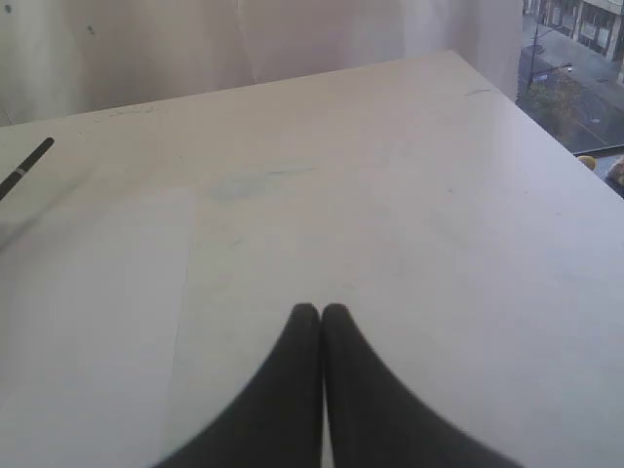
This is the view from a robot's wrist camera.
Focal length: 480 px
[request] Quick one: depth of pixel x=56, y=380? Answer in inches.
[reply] ~12.4in.
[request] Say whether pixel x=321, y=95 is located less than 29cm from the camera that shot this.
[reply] No.
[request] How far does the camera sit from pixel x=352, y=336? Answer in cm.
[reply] ~9.9cm.
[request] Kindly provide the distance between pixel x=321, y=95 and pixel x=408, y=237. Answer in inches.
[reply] ~12.8in.
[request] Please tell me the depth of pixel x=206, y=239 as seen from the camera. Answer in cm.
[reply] ~41.9cm.
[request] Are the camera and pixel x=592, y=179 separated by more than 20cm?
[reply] Yes.
